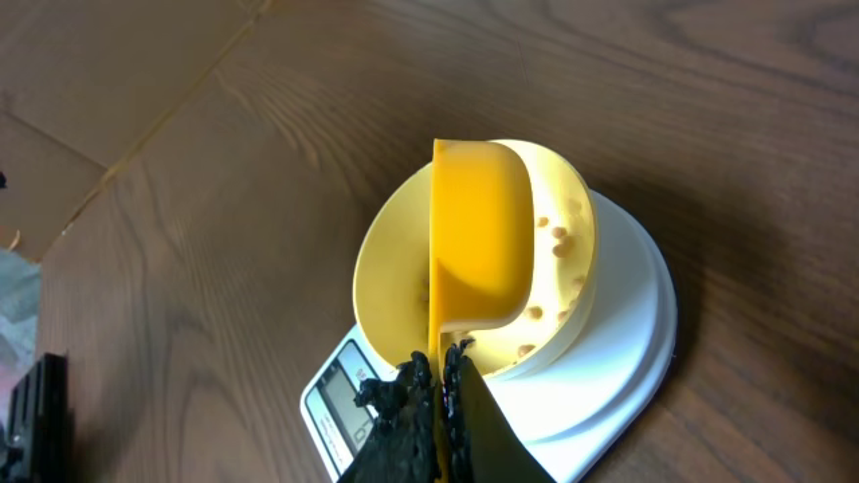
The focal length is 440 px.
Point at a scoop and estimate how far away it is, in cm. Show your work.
Pixel: (481, 232)
Endpoints: (431, 252), (532, 254)
Apparent size = √((532 − 431)² + (254 − 252)²) = 101 px
Actual size ≈ 2.5 cm
Distance from the camera = focal length × actual size / apparent size = 440 × 2.5 / 101 = 10.9 cm
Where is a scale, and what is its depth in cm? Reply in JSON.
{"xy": [571, 404], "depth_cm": 18.3}
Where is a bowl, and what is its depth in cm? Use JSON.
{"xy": [565, 219], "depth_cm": 18.9}
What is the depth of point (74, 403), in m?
0.47
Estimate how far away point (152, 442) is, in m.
0.37
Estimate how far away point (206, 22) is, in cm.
74.6
